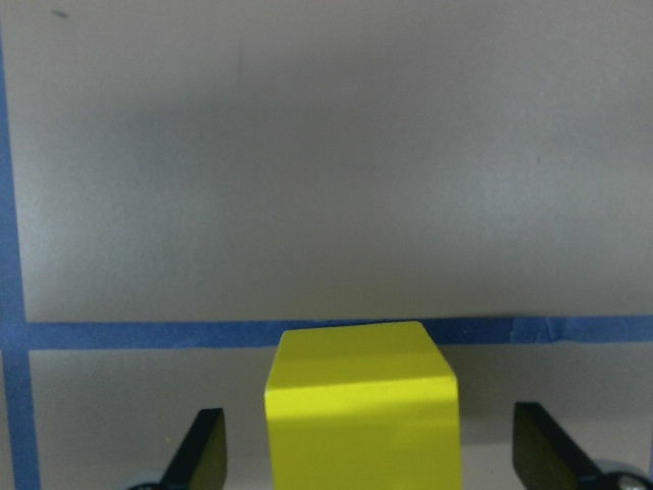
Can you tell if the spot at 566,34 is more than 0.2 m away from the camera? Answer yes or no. No.
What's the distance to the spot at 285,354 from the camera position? 0.144 m.
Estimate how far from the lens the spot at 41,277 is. 0.170 m.
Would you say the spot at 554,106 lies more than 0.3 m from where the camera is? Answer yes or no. No.
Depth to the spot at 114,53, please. 0.162 m.
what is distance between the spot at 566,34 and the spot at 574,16 0.006 m.
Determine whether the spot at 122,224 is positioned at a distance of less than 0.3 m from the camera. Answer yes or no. Yes.
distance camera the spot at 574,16 0.160 m.
